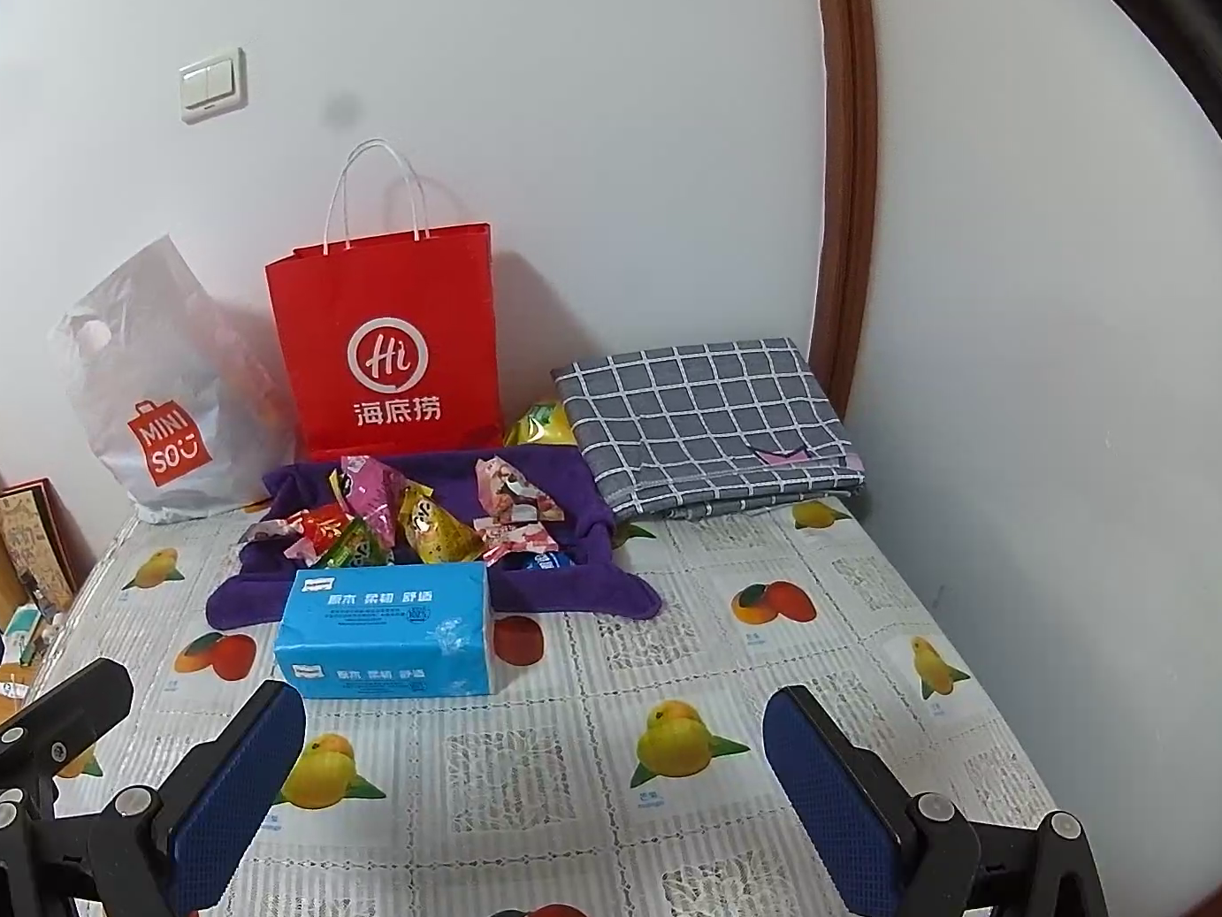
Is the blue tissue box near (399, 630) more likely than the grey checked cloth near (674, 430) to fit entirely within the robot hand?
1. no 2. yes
2.
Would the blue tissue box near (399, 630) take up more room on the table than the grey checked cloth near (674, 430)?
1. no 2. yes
1.
